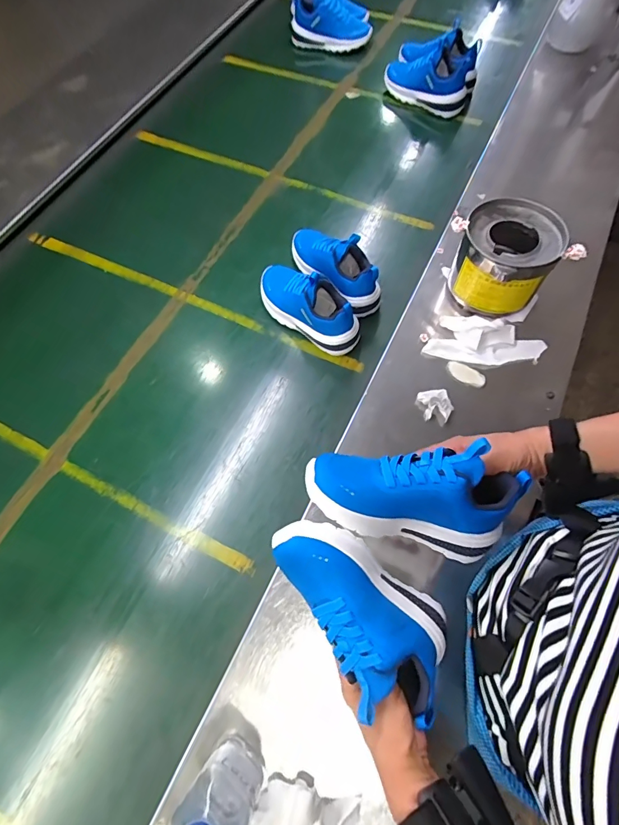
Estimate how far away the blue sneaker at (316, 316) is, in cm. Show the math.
Edges: (261, 276), (360, 337)
True size parallel to the image plane: about 18.8 cm
Size in pixels = sqrt((360 - 261)^2 + (337 - 276)^2) = 116 px
Focal length: about 410 px
Distance from the camera = focal length * true size / size in pixels = 410 * 18.8 / 116 = 66.4 cm
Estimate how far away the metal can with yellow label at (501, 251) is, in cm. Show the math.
Edges: (527, 199), (487, 316)
True size parallel to the image plane: about 19.3 cm
Size in pixels = sqrt((527 - 487)^2 + (316 - 199)^2) = 124 px
Distance from the camera = focal length * true size / size in pixels = 410 * 19.3 / 124 = 63.8 cm
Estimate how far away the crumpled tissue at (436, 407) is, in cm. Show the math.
Edges: (415, 404), (452, 404)
True size parallel to the image plane: about 5.5 cm
Size in pixels = 452 - 415 = 37 px
Distance from the camera = focal length * true size / size in pixels = 410 * 5.5 / 37 = 60.9 cm
